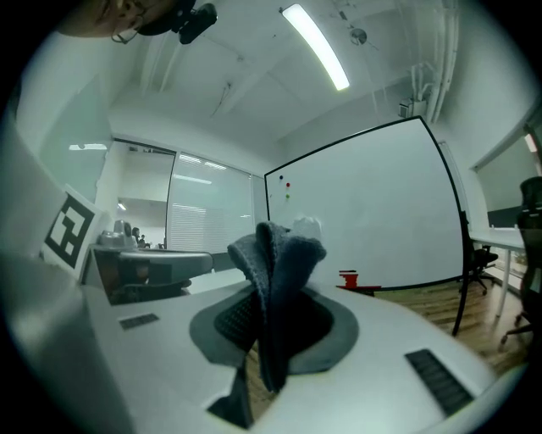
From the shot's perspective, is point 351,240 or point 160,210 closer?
point 351,240

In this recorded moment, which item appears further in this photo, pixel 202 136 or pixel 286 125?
pixel 286 125

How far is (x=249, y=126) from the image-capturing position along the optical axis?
2.501m

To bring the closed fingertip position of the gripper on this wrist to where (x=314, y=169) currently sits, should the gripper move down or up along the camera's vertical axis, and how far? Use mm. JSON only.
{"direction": "up", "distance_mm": 356}

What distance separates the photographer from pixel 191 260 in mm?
119

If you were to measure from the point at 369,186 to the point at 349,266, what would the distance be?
0.441 metres

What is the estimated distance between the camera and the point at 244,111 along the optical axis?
2189 millimetres

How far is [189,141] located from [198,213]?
1105mm

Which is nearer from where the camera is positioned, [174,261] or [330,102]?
[174,261]

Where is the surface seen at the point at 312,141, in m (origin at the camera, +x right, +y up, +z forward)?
(0.875, 1.756, 2.688)

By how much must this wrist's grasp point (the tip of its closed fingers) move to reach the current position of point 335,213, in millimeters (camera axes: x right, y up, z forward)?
(355, 69, 583)

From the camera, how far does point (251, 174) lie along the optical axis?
2342 millimetres

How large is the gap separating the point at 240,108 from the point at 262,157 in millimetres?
1140

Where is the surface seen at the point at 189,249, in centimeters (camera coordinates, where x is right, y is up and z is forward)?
(-104.2, -41.1, 136.4)

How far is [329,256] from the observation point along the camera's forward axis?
68.8cm

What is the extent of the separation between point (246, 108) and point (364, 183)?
273.9cm

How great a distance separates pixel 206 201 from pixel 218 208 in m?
0.214

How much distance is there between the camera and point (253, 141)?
255.0 cm

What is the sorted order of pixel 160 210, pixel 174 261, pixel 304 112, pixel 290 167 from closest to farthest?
pixel 174 261 < pixel 290 167 < pixel 160 210 < pixel 304 112

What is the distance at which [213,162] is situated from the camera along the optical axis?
5.904 ft

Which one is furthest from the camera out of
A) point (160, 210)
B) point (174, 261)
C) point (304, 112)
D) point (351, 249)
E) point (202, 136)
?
point (304, 112)

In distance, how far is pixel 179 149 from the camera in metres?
1.395

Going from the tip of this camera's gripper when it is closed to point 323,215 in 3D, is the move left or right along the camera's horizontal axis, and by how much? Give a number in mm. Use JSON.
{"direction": "right", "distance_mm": 295}

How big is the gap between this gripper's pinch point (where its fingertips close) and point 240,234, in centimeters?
196.4

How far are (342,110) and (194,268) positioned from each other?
356.7 cm

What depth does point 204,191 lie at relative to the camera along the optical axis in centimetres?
164.4

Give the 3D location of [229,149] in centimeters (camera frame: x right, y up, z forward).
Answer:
(-79.8, 118.3, 206.0)
